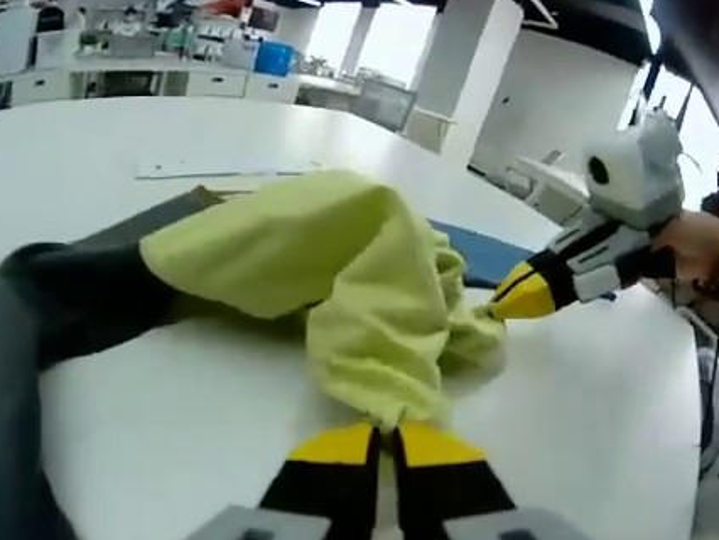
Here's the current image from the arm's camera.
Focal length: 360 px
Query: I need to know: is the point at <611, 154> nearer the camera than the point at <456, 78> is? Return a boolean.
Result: True
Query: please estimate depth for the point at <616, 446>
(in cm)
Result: About 19.0 cm
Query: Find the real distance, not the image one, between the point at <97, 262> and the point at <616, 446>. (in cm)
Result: About 37.0 cm
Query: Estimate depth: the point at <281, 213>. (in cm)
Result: About 17.5 cm
